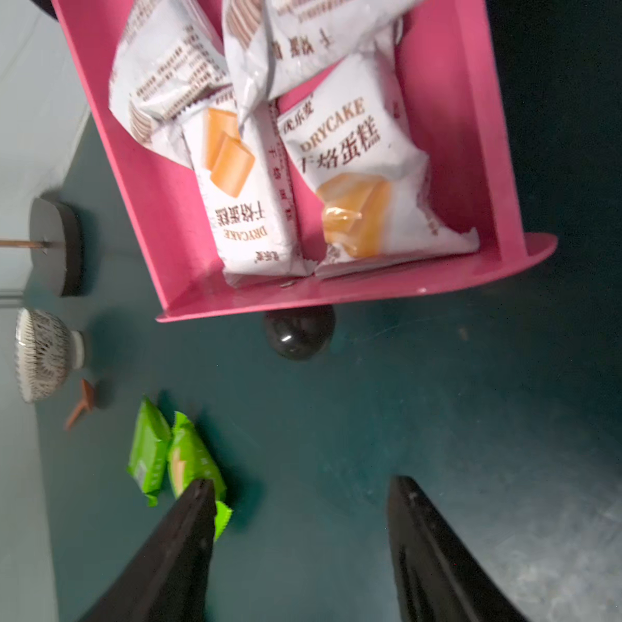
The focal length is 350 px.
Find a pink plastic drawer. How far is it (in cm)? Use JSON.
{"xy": [446, 68], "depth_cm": 10.4}
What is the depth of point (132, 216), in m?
0.180
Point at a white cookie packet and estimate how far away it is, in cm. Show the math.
Location: (363, 167)
Edges: (321, 83), (400, 262)
Apparent size = √((400 - 321)² + (262 - 83)²) = 196 px
Actual size ≈ 6.0 cm
Distance from the camera = focal length × actual size / apparent size = 350 × 6.0 / 196 = 10.7 cm
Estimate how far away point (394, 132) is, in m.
0.099
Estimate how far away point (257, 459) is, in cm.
22.6
